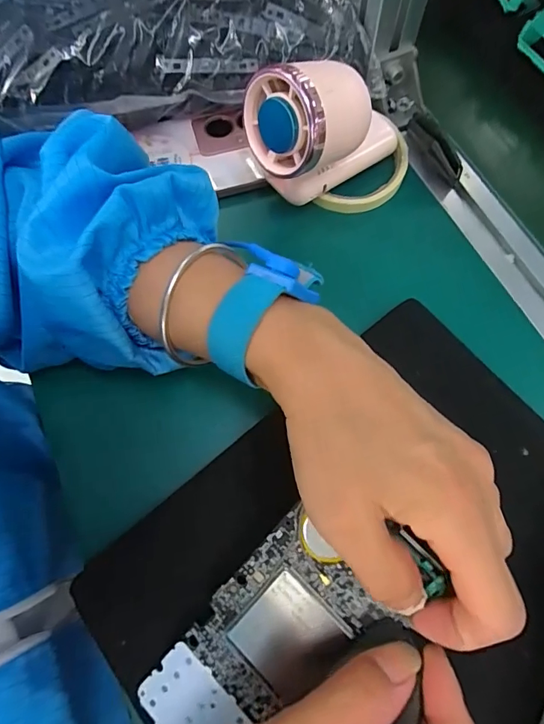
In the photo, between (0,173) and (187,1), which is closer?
(0,173)

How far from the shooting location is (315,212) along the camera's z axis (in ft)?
0.998

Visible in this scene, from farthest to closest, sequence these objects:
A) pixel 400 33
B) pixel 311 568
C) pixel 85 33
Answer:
pixel 400 33 → pixel 85 33 → pixel 311 568

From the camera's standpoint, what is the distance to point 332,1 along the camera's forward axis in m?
0.295

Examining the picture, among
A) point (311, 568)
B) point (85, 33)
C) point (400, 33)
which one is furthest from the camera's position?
point (400, 33)

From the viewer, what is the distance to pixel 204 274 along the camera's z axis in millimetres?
207

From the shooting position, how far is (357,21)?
29.0 centimetres

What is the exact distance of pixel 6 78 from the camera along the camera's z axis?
0.269 m

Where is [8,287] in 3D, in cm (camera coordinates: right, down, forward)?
(-12.7, -3.8, 22.1)

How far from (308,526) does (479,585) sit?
0.071 m

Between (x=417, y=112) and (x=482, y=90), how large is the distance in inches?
3.66

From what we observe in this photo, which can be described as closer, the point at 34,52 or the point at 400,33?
the point at 34,52

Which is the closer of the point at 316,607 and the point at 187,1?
the point at 316,607

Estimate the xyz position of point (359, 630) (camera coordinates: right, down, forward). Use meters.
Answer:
(0.038, 0.111, 0.197)

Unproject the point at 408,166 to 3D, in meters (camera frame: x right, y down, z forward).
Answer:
(0.102, -0.146, 0.310)

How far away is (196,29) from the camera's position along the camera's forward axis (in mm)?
271

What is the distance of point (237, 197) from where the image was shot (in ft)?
1.026

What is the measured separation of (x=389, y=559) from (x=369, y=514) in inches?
0.82

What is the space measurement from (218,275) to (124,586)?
0.526 feet

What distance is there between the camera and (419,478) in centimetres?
15.6

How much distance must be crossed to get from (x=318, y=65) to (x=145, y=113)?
0.431 feet

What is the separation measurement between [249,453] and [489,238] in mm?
230

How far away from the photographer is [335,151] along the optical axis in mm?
257
